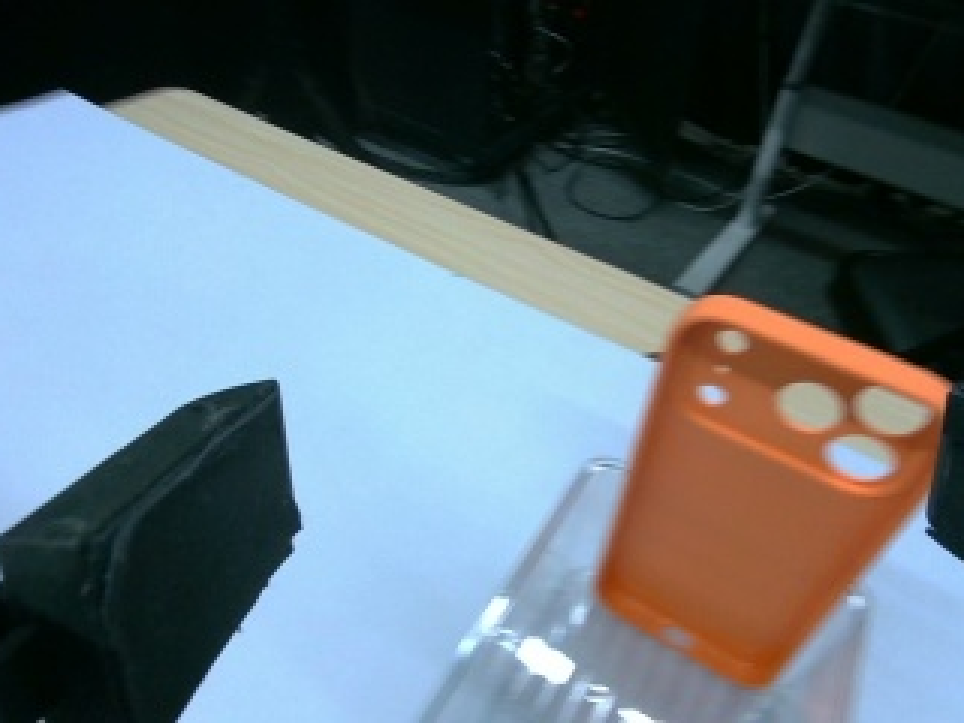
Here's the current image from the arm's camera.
gripper opening for the orange phone case (centimetres) ... 7.6
